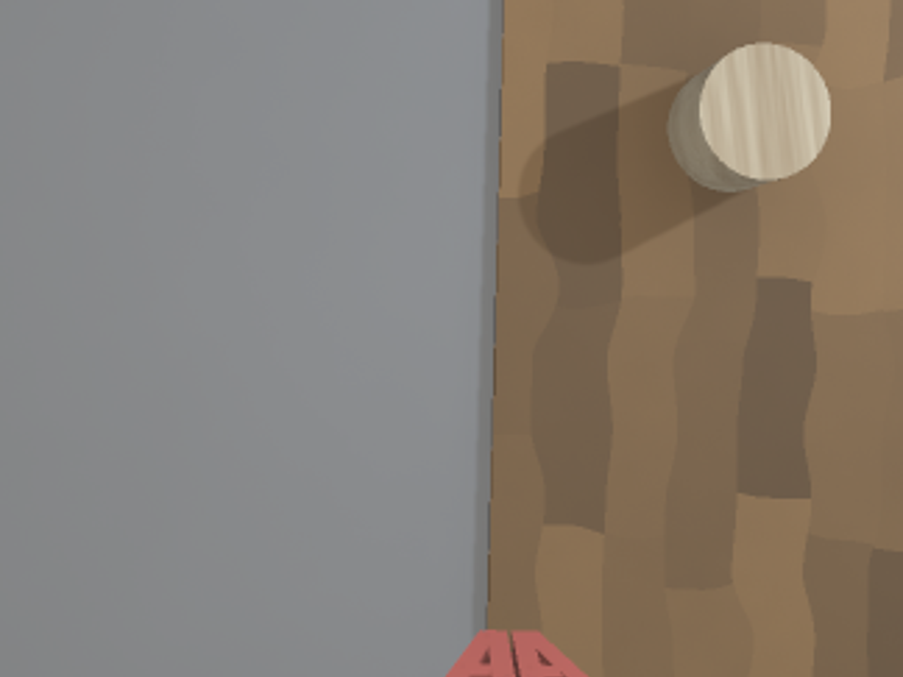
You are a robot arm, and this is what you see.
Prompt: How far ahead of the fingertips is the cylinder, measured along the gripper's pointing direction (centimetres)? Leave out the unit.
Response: 12.4

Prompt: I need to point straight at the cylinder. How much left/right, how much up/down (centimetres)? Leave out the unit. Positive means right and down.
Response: 7.2, -8.5

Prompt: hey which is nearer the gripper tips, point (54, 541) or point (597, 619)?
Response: point (597, 619)

